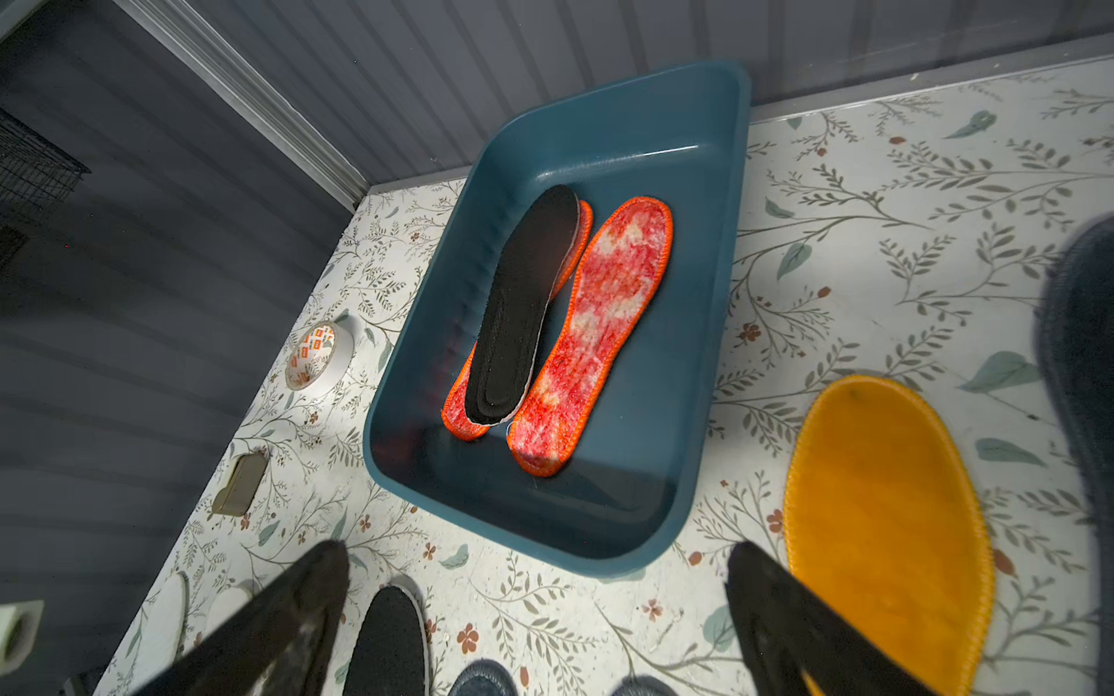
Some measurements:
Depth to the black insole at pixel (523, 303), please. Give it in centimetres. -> 35.2 cm
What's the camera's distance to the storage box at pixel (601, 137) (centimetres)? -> 37.3 cm
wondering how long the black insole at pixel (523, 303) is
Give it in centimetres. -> 23.1 cm
